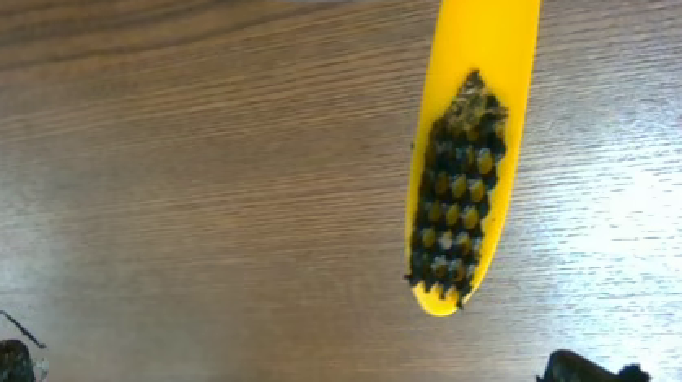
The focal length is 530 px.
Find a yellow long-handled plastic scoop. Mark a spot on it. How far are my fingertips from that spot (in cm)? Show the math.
Where the fingertips would meet: at (290, 373), depth ≈ 9.5 cm
Yellow long-handled plastic scoop: at (471, 112), depth ≈ 10.2 cm
Forward = object depth - fingertip depth = 10.2 - 9.5 = 0.7 cm
Right of the fingertips ≈ 3.5 cm
Down from the fingertips ≈ -4.8 cm
Straight-line distance = sqrt(forward^2 + right^2 + down^2) = sqrt(0.7^2 + 3.5^2 + (-4.8)^2) = 6.0 cm
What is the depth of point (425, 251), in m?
0.114
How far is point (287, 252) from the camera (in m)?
0.241
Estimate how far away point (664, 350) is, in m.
0.234
